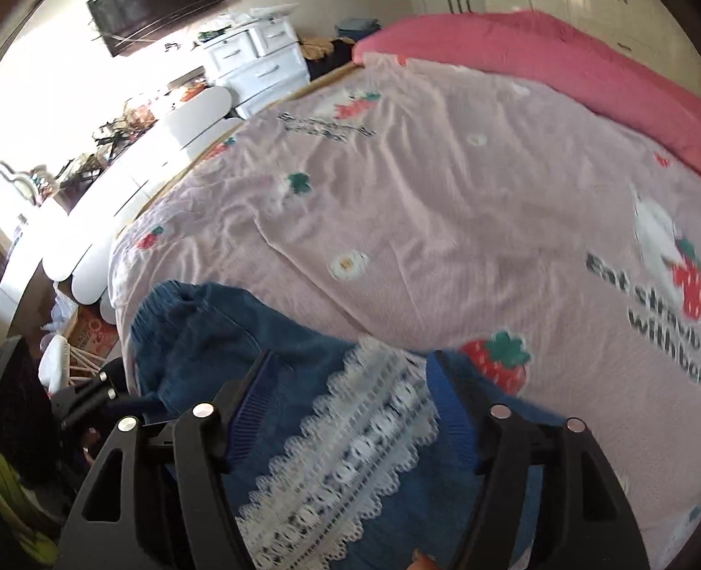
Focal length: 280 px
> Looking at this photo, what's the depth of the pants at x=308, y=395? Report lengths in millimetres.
177mm
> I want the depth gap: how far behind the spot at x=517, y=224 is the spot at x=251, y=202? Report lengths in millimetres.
121mm
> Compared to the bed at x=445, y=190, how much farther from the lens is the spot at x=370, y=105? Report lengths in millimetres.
169mm
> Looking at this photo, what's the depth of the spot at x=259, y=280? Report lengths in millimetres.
276mm
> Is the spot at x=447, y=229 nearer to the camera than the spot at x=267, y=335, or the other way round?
The spot at x=267, y=335
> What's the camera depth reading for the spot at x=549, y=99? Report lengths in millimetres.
316mm
